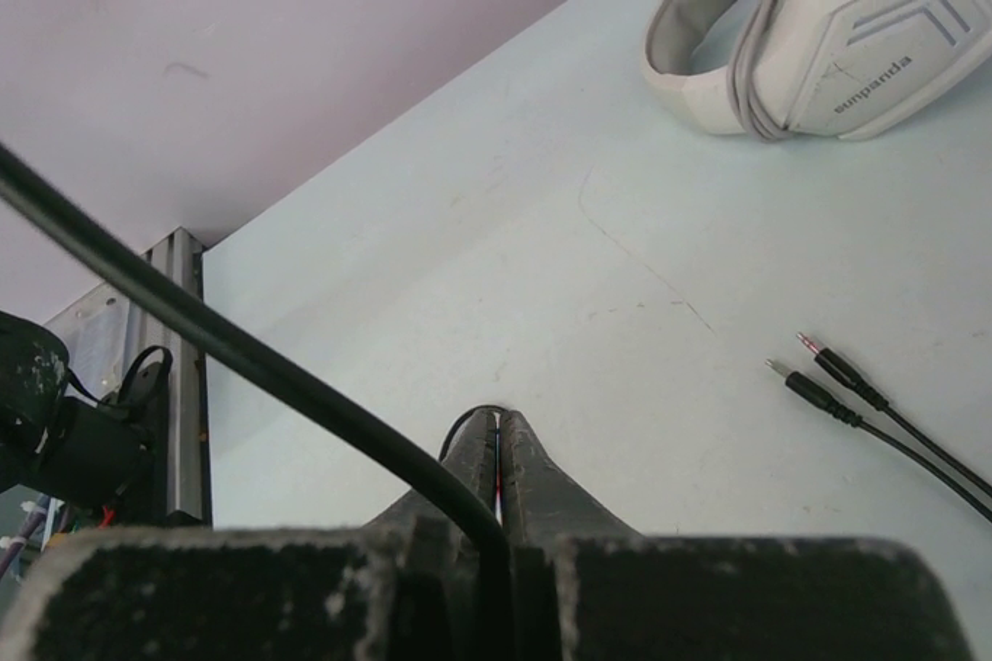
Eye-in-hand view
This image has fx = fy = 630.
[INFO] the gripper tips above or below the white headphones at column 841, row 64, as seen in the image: Below.
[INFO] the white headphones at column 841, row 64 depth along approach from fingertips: 20.6 cm.
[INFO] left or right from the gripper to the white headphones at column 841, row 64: Right.
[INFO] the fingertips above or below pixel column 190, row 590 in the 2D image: Above.
